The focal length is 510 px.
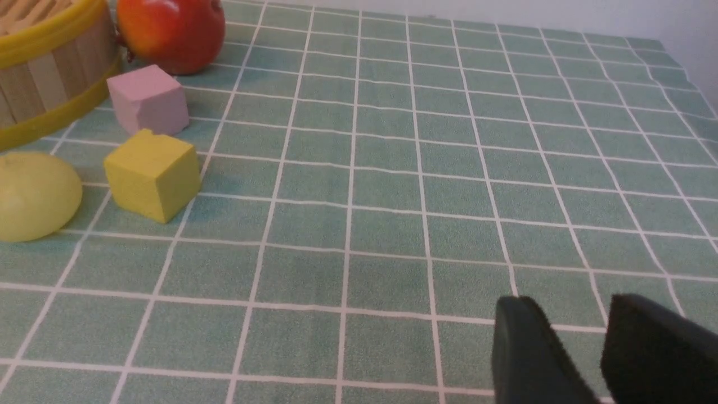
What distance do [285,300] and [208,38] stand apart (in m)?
0.227

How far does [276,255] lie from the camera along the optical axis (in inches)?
11.33

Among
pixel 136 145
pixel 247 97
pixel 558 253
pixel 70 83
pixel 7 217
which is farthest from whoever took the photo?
pixel 247 97

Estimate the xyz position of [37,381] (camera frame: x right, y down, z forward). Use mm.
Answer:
(-146, 75, 223)

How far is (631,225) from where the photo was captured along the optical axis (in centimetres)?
33.6

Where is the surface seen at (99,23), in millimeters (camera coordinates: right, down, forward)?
(-189, -131, 357)

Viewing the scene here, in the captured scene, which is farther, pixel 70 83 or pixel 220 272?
pixel 70 83

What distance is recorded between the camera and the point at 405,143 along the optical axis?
0.378 metres

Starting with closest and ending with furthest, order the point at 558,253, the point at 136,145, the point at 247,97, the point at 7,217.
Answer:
the point at 7,217 < the point at 136,145 < the point at 558,253 < the point at 247,97

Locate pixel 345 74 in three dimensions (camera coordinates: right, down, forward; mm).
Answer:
(-21, -119, 441)

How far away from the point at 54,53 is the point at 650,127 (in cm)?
44.7

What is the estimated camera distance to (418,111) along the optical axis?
0.410 m

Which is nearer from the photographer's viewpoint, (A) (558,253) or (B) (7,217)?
(B) (7,217)

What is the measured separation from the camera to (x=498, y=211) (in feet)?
1.091

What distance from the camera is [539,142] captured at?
15.53 inches

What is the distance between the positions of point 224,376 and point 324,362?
4.6 cm

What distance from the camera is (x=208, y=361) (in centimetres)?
23.8

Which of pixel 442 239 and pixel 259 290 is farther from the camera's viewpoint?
pixel 442 239

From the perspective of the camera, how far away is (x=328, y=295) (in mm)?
271

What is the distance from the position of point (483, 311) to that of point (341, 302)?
0.251 feet

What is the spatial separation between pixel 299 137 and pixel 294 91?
6.4 centimetres

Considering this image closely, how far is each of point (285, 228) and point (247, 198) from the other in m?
0.035

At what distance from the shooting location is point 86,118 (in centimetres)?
36.1
